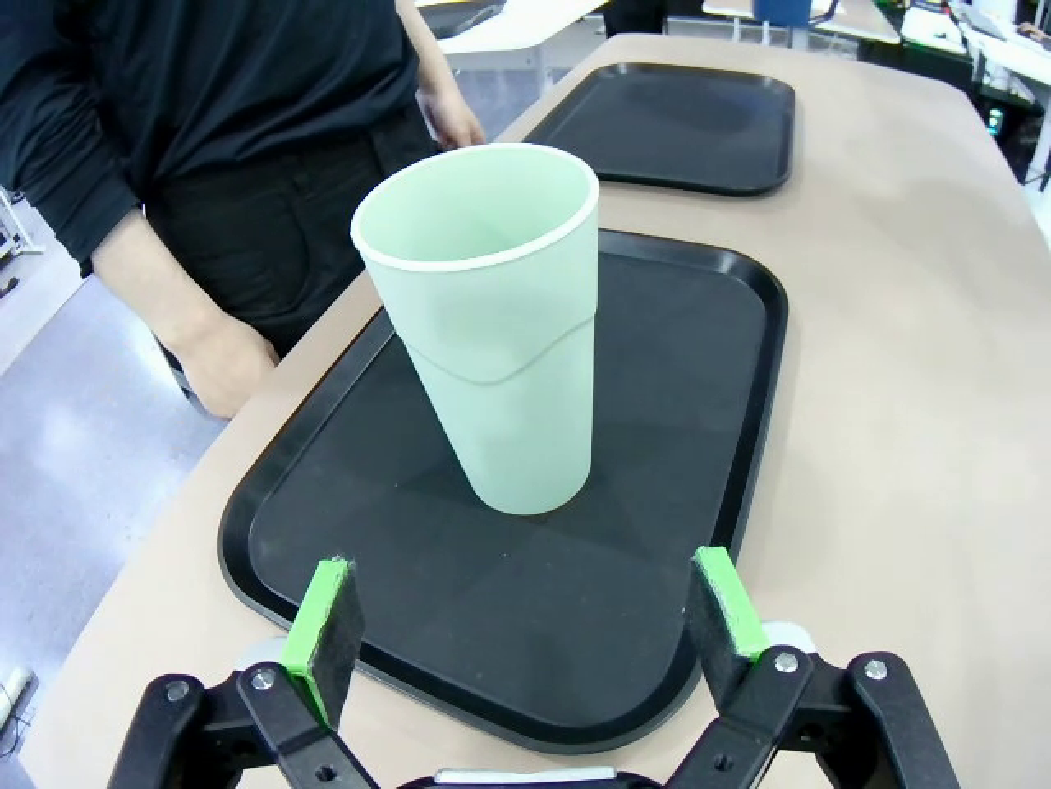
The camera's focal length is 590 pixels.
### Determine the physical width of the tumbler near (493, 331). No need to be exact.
That'd be about 3 inches.

